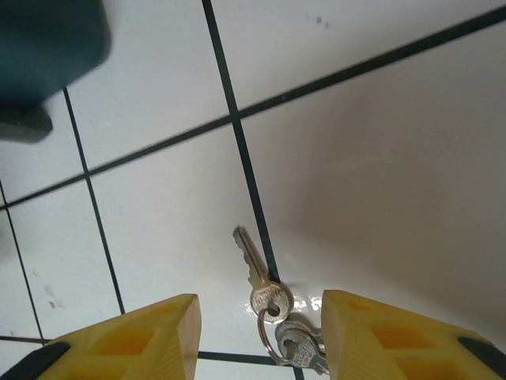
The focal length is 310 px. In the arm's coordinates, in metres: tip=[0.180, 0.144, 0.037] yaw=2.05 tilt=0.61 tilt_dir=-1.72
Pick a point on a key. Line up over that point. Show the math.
Key: at (254, 273)
Going straight down, the gripper lands at: (297, 276)
Gap right in the picture ≈ -0.018 m
Gap up in the picture ≈ -0.002 m
Picture right, in the arm's axes = (cos(yaw), sin(yaw)) = (cos(2.05), sin(2.05)) = (-0.461, 0.887)
Picture up, in the arm's axes = (-sin(yaw), cos(yaw)) = (-0.887, -0.461)
Move = gap right × picture right + gap up × picture up = -0.018 × (-0.461, 0.887) + (-0.002) × (-0.887, -0.461) = (0.010, -0.015) m
Goal = tip + move = (0.180, 0.144) + (0.010, -0.015) = (0.190, 0.129) m
Distance to move = √(0.010² + (-0.015)²) = 0.018 m
Lined up already (within 0.02 m)? 0.018 < 0.02, so yes
